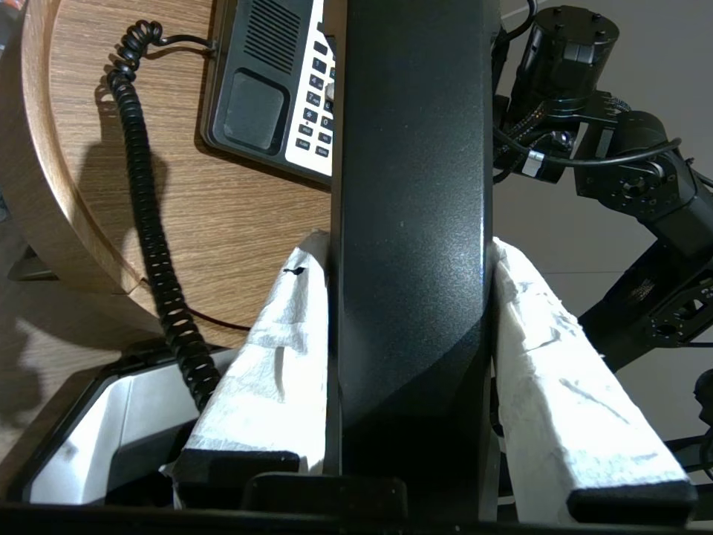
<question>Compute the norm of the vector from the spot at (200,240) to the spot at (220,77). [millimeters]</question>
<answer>133 millimeters</answer>
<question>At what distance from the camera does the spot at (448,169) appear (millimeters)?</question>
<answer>98 millimeters</answer>
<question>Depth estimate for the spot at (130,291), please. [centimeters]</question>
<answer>34.8 centimeters</answer>
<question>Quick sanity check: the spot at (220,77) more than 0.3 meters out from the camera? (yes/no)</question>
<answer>yes</answer>
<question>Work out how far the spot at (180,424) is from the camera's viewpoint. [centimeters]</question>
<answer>72.8 centimeters</answer>
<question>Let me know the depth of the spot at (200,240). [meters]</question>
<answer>0.415 meters</answer>
